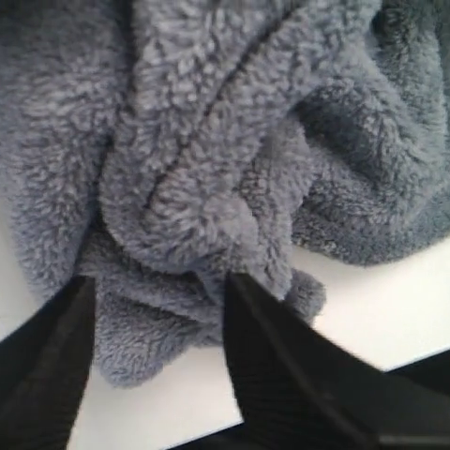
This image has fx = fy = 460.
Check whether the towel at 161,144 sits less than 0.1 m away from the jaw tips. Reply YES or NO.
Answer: YES
